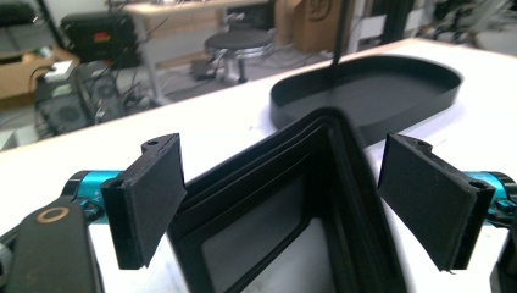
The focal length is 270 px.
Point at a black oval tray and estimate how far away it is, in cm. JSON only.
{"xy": [390, 90], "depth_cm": 40.7}
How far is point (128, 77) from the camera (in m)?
2.166
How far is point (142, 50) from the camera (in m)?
1.590
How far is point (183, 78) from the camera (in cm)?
218.9
